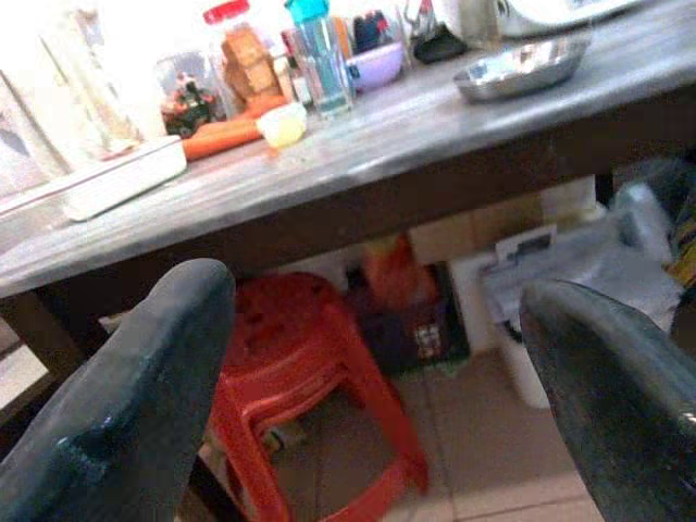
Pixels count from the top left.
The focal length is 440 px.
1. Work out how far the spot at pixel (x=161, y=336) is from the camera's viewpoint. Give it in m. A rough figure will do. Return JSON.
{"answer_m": 0.07}
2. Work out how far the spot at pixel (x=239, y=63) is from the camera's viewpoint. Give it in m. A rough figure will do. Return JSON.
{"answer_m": 0.94}
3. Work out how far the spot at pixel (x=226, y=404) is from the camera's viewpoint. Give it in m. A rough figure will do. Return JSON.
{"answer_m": 0.68}
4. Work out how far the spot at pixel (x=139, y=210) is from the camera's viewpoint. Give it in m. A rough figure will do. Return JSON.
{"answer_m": 0.62}
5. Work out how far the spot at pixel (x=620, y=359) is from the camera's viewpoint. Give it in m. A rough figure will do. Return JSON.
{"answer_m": 0.07}
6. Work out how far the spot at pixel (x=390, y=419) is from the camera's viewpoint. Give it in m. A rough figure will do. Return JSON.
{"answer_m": 0.82}
